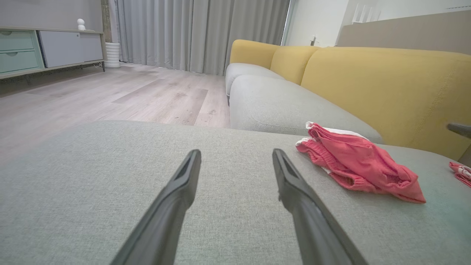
**Question:** So how long's the cloth @ x=360, y=166? Reply in plain English.
**Answer:** Roughly 19.1 cm at its longest.

**Question:** Please report the distance between the lens and the yellow cushion @ x=401, y=87. Reply in plain English.
**Answer:** Around 68.5 cm.

**Question:** Which lies at the greater depth: the grey cushion @ x=273, y=105 or the cloth @ x=360, y=166? Reply in plain English.
**Answer:** the grey cushion

